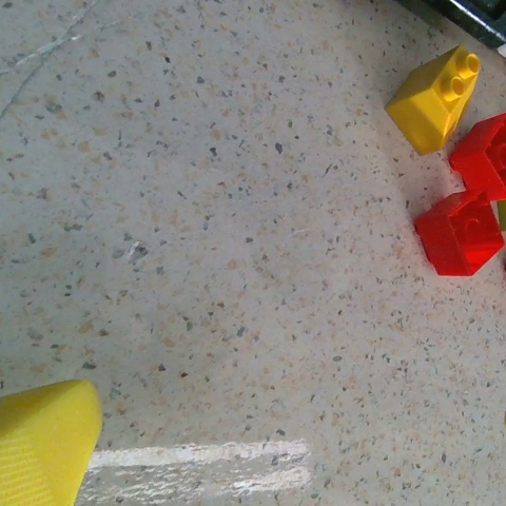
<question>If the robot picked up the red lego at (x=459, y=231), which way would it have to carry it in the image to reach the yellow lego at (x=428, y=104), down or up?</question>
<answer>Up.</answer>
<question>Should the gripper move to the right or to the left in order to line up with the red lego at (x=459, y=231)?</question>
<answer>Right.</answer>
<question>Would a 20 cm advance along the gripper axis move the fingertips beyond the level of the red lego at (x=459, y=231)? Reply YES or NO.</question>
<answer>YES.</answer>
<question>In the frame, are the gripper jaws left or right of the yellow lego at (x=428, y=104)?</question>
<answer>Left.</answer>
